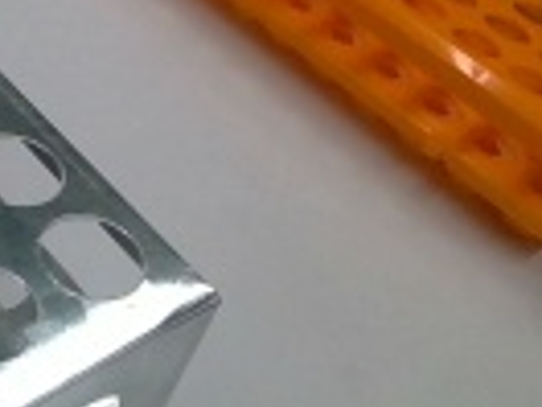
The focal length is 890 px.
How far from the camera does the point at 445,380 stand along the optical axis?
0.878 feet

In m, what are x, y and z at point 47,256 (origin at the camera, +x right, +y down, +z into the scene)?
(-0.038, 0.009, 0.149)

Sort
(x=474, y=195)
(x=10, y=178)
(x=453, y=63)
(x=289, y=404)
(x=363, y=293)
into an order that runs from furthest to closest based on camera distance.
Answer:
(x=474, y=195) > (x=453, y=63) > (x=363, y=293) > (x=289, y=404) > (x=10, y=178)

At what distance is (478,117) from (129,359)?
20.4cm

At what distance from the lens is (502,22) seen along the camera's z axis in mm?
333

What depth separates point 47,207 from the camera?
0.516ft

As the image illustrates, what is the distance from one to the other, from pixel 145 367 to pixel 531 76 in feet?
0.660

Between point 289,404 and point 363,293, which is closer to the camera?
point 289,404

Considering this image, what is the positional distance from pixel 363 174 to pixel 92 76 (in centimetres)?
10.1

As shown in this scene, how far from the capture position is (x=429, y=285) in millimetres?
294

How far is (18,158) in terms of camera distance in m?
0.163

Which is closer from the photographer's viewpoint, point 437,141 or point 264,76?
point 437,141

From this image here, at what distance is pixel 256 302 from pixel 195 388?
38mm

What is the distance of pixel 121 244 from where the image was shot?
0.518 feet

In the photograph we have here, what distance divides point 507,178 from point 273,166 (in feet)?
0.250

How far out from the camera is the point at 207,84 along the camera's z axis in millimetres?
327

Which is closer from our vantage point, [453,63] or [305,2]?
[453,63]

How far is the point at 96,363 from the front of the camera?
0.140 meters

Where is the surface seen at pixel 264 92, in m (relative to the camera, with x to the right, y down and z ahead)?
(-0.003, -0.042, 0.337)

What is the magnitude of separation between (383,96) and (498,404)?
11.1 centimetres

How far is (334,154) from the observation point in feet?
1.064

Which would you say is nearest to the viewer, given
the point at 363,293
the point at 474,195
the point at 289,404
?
the point at 289,404

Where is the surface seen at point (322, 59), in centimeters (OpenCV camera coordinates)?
(1.8, -5.3, 33.3)
